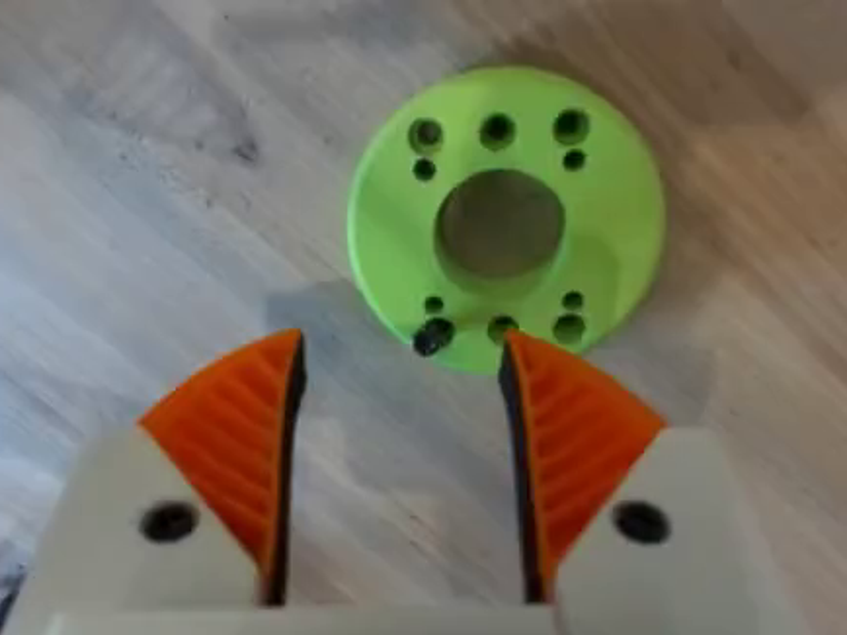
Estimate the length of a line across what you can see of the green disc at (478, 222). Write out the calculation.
Actual size ≈ 8.8 cm
Edge pixels: (351, 254), (658, 178)
Size in the image = √((658 − 351)² + (254 − 178)²) = 316 px
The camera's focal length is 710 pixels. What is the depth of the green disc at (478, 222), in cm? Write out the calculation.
Depth = focal length × actual size ÷ size in the image = 710 × 8.8 ÷ 316 = 19.8 cm
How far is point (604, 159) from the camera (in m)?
0.193
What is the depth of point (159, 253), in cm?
24.4
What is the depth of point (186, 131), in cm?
22.7
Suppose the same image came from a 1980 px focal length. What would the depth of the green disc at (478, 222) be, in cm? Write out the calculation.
Depth = focal length × actual size ÷ size in the image = 1980 × 8.8 ÷ 316 = 55.1 cm
